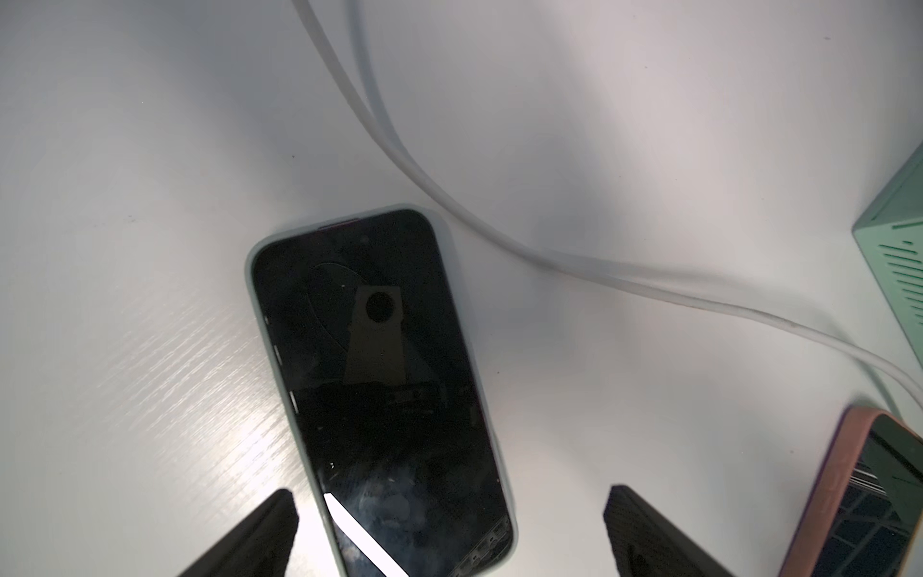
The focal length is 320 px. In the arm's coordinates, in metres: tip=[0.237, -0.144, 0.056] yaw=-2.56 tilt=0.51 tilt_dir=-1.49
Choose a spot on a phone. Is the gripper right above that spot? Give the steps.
Phone: at (357, 315)
Going straight down, the gripper lands at: (428, 440)
Error right in the picture ≈ -0.026 m
Error up in the picture ≈ 0.047 m
Picture right, in the arm's axes = (cos(yaw), sin(yaw)) = (cos(-2.56), sin(-2.56)) = (-0.836, -0.549)
Picture up, in the arm's axes = (-sin(yaw), cos(yaw)) = (0.549, -0.836)
Move = error right × picture right + error up × picture up = -0.026 × (-0.836, -0.549) + 0.047 × (0.549, -0.836) = (0.048, -0.025) m
New position = tip + move = (0.237, -0.144) + (0.048, -0.025) = (0.285, -0.169) m
Distance to move = √(0.048² + (-0.025)²) = 0.054 m
Lined up (within 0.02 m)? 0.054 ≥ 0.02, so no
